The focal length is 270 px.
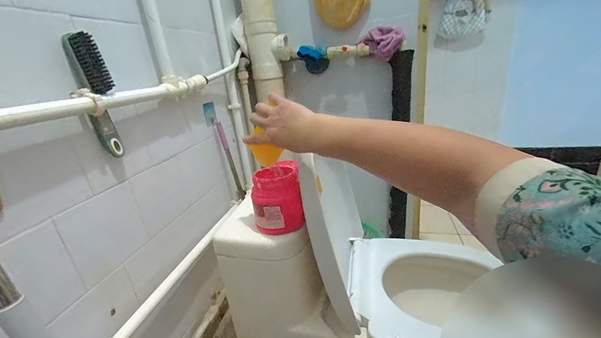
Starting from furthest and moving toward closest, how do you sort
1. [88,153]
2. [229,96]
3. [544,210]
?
[229,96] → [88,153] → [544,210]

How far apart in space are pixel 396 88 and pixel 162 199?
0.891 meters

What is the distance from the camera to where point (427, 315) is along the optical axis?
841 millimetres

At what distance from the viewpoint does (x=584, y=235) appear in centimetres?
18.9

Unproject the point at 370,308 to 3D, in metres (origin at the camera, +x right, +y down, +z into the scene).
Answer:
(0.150, 0.299, 0.590)

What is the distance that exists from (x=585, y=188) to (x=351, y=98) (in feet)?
3.151

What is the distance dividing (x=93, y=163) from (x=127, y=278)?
0.244m

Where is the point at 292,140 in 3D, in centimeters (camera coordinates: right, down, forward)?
(-1.2, -4.3, 41.7)

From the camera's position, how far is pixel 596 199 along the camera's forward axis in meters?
0.193

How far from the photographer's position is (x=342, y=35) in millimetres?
1043

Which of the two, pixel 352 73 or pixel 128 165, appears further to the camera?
pixel 352 73

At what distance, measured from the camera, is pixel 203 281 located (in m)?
0.853

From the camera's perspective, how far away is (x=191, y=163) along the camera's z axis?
0.780 metres

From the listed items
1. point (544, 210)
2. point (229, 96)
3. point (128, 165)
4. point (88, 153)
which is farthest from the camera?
point (229, 96)

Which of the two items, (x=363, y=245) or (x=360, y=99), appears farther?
(x=360, y=99)

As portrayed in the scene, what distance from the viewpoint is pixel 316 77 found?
111.2 centimetres

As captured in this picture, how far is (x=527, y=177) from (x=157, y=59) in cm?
70.0

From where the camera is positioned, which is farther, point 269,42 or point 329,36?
point 329,36

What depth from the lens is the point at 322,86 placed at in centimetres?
112.7

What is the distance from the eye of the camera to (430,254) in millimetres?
755

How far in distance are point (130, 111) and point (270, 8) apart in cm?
66.2

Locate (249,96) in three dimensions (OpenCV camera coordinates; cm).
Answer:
(-19.1, -27.0, 102.7)

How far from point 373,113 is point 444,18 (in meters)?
1.478
